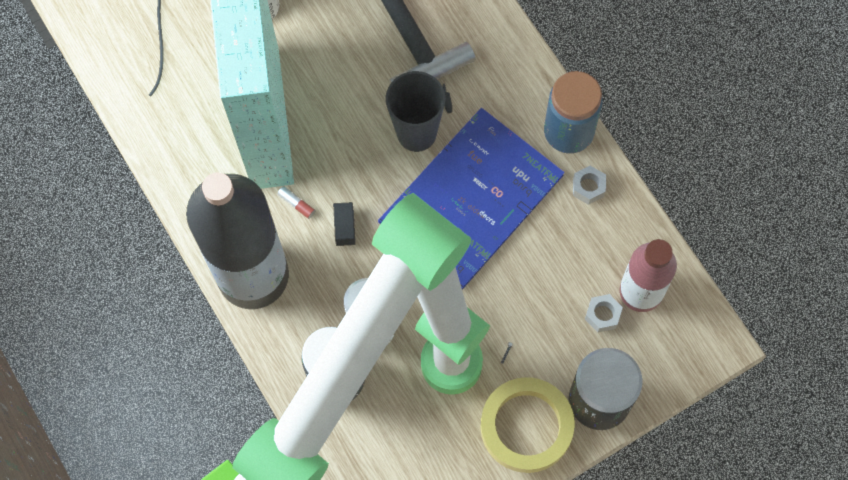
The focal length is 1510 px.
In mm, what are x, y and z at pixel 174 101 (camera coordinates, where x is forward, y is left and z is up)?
(1910, 315, 175)

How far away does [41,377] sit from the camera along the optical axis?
2444 mm

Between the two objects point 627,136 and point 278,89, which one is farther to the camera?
point 627,136

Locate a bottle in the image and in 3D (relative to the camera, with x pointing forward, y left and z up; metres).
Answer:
(238,239), at (1.595, 0.196, 0.001)

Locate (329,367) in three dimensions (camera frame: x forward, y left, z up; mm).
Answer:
(1245, 78, -105)

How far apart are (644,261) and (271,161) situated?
0.454 m

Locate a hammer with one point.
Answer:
(422, 46)

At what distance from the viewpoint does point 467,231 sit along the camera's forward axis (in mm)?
1840

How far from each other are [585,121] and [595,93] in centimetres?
3.5

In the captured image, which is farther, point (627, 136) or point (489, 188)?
point (627, 136)

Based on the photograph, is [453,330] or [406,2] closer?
[453,330]

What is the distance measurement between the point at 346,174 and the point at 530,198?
23.0cm

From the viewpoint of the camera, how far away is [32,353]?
8.059ft

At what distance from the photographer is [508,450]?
1.742 metres

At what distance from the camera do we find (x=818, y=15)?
2.631 meters

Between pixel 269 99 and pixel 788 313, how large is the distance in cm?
116.7

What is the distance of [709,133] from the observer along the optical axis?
2.564 metres

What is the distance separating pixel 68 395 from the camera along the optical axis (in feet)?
7.986

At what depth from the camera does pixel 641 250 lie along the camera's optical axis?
5.612ft
